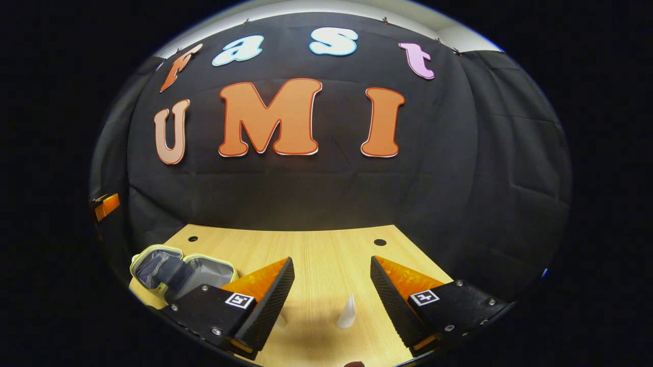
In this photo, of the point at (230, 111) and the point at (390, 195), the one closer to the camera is the point at (230, 111).
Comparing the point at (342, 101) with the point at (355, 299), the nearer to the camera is the point at (355, 299).
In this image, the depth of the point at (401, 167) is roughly 0.645 m.
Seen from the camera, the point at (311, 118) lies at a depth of 0.511 m.
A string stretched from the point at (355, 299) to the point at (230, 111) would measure 0.784 m.
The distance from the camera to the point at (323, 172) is 0.600 m.
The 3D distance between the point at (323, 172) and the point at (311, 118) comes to 0.227 m.
